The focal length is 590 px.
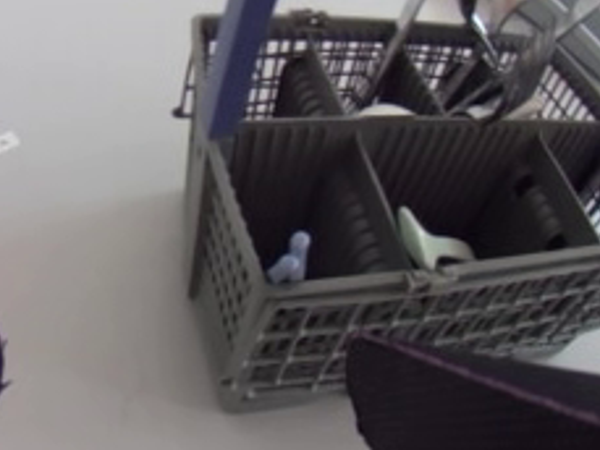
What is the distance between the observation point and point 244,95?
21.8 centimetres

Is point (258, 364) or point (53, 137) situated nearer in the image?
point (258, 364)

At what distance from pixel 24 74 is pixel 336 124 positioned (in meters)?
0.257

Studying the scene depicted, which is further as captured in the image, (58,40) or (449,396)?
(58,40)

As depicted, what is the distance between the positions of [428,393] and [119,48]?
401 mm

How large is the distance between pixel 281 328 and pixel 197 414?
0.084 metres

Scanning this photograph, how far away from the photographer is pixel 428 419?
8.6 centimetres

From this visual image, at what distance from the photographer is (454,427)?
7.8cm

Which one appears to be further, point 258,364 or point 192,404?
point 192,404

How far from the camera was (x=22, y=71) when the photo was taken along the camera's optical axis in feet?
1.263

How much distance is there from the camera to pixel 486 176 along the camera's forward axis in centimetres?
29.7

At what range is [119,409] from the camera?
0.259m

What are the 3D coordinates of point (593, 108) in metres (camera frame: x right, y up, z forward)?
(0.171, 0.062, 0.307)

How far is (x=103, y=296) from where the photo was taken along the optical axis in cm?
29.3

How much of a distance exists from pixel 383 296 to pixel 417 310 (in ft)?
0.060

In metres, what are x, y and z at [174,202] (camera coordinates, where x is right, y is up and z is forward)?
(-0.073, 0.013, 0.342)

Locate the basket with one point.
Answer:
(433, 223)

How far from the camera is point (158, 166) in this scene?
357mm
